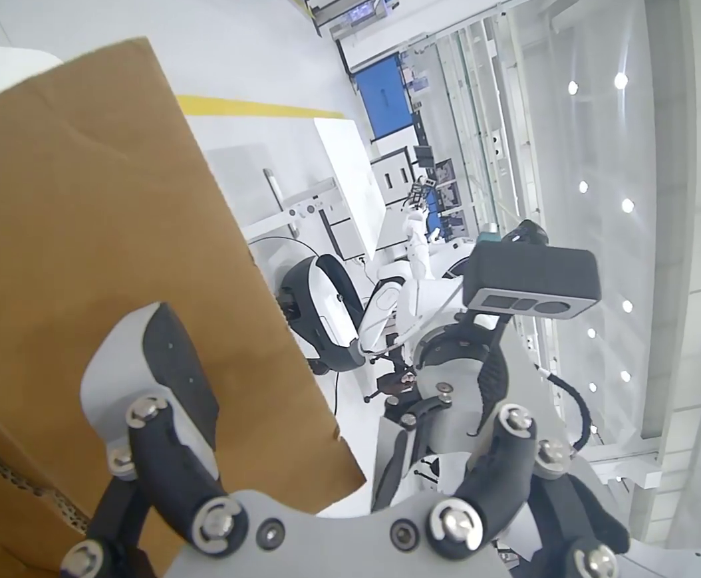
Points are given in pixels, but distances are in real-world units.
the spot at pixel x=203, y=72 distance from the spot at pixel x=119, y=546 = 2.34 m
closer one (the spot at pixel x=347, y=320, the spot at pixel x=555, y=435) = The spot at pixel x=555, y=435
the spot at pixel x=119, y=546 depth (from camera) = 0.06 m
the spot at pixel x=229, y=51 depth estimate = 2.20 m
depth of the spot at pixel x=203, y=72 = 1.83 m
the spot at pixel x=623, y=269 camera distance = 5.77 m
range to the spot at pixel x=427, y=39 = 5.46 m
